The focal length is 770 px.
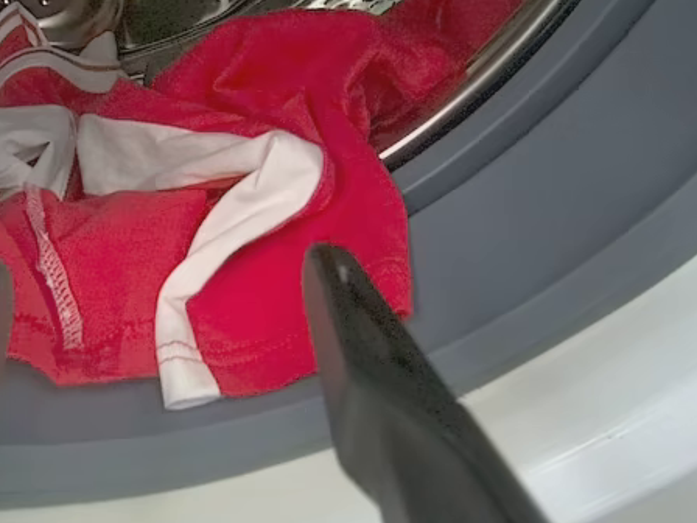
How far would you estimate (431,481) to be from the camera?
72 millimetres

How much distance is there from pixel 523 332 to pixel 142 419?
3.82 inches

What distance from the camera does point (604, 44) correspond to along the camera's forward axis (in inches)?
8.25

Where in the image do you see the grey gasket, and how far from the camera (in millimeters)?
(663, 91), 193 millimeters

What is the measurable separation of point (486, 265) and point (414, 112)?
58mm

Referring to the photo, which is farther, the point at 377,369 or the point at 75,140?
the point at 75,140

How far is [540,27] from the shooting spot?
225 millimetres

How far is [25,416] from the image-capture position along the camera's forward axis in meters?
0.189

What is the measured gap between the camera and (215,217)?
220 millimetres

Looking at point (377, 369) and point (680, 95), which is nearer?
point (377, 369)

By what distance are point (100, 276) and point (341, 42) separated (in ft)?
0.358

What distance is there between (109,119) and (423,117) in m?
0.107

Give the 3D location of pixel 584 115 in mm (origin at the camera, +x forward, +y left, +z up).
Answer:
(208, -59, 37)

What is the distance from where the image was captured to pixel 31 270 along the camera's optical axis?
0.206m

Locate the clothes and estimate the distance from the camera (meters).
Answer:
(181, 246), 0.218 meters

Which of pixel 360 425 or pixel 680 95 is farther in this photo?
pixel 680 95

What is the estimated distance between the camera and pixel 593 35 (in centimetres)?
21.1

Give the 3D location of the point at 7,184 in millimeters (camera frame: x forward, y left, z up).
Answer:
(238, 111, 23)

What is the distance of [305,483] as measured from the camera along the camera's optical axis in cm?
25.1
